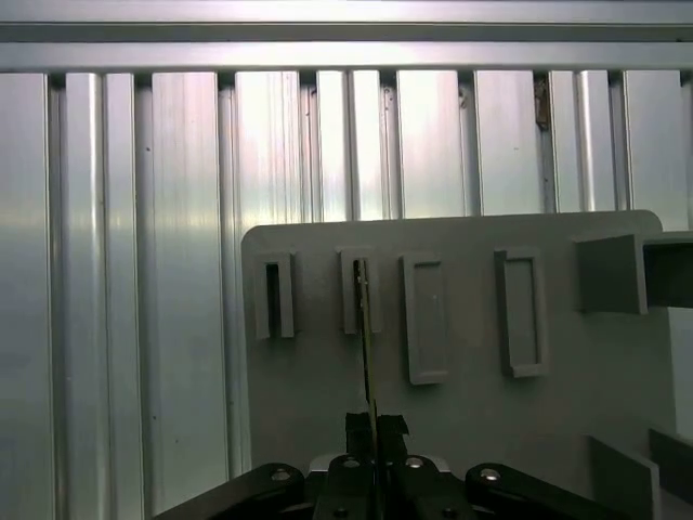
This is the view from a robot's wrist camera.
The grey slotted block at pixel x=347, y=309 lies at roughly 19.3 centimeters from the camera.
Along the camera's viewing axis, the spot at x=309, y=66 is 21.1 centimeters out.
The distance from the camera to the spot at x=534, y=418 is 20.3 centimeters.
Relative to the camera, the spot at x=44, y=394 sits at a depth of 19.7 centimeters.
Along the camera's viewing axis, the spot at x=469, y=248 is 20.3 centimeters out.
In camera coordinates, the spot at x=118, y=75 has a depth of 20.5 centimeters.
